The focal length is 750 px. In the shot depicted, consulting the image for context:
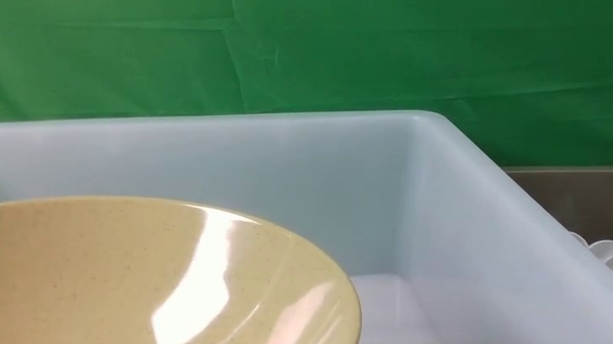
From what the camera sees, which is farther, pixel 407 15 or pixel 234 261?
pixel 407 15

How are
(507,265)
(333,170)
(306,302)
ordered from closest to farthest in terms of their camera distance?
1. (306,302)
2. (507,265)
3. (333,170)

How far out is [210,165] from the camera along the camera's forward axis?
66.1cm

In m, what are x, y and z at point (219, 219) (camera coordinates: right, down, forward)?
(-0.047, 0.026, 0.421)

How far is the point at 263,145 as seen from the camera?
66.1 cm

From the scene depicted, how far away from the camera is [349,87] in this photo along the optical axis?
70.9 centimetres

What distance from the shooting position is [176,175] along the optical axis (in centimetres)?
66.0

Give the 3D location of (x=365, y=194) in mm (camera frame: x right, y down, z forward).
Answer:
(54, 20, 686)

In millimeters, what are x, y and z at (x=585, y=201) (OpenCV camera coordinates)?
(275, 29, 721)

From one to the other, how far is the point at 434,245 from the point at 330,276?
0.941ft

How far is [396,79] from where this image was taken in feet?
2.321

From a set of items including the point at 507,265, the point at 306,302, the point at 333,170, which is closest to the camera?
the point at 306,302

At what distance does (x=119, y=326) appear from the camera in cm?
41.1

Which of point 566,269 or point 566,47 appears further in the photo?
point 566,47

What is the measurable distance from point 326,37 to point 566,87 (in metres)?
0.236

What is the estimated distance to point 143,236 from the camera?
42.6 cm

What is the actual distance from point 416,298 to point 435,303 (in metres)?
0.046

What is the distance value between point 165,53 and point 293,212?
0.180 m

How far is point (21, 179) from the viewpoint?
650 millimetres

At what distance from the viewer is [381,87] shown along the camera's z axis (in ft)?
2.329

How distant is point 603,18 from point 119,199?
1.589 ft

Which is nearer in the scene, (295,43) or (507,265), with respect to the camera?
(507,265)

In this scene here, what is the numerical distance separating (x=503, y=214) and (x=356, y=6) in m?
0.272
